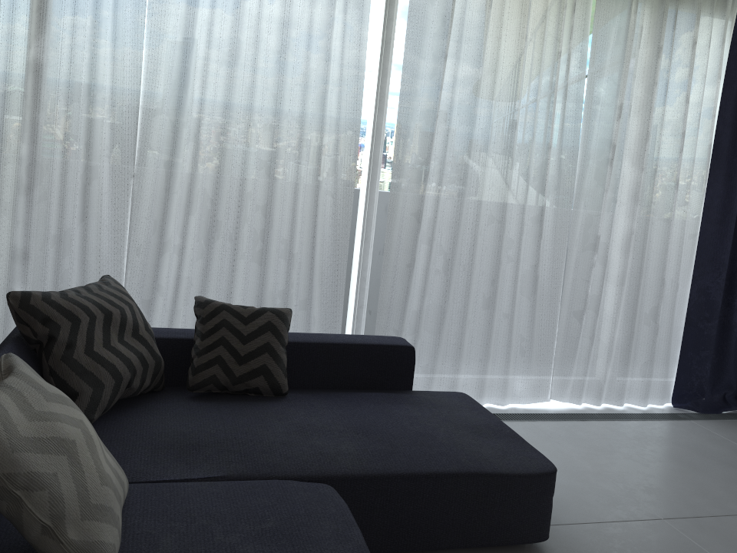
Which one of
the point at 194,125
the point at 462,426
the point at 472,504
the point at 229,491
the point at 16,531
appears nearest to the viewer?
the point at 16,531

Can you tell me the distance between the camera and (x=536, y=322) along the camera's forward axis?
395 cm

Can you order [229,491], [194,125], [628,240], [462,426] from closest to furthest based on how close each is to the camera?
[229,491], [462,426], [194,125], [628,240]

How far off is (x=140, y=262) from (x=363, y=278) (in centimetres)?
117

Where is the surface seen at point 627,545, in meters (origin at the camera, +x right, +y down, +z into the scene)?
(0.94, 0.97, 2.56)

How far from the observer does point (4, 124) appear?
304 centimetres

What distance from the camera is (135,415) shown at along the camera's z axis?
7.89ft

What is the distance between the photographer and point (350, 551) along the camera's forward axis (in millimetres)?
1764

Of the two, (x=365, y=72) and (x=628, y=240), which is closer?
(x=365, y=72)

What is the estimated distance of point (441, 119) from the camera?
3615mm

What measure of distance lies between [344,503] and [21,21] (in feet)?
8.44

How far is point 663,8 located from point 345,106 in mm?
1977

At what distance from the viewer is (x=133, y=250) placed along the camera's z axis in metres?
3.31

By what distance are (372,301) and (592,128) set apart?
160 centimetres

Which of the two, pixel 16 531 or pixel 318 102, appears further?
pixel 318 102

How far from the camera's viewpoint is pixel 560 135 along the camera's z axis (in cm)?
379

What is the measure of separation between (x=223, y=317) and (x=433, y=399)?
38.0 inches

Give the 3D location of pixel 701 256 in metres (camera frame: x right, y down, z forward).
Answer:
(2.05, -0.12, 4.20)

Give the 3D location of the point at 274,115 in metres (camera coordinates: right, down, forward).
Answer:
(-0.47, -0.81, 3.35)

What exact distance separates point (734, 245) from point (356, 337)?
2693 mm

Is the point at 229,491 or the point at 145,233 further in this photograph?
the point at 145,233

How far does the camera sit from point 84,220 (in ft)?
10.4

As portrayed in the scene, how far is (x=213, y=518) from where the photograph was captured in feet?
5.89
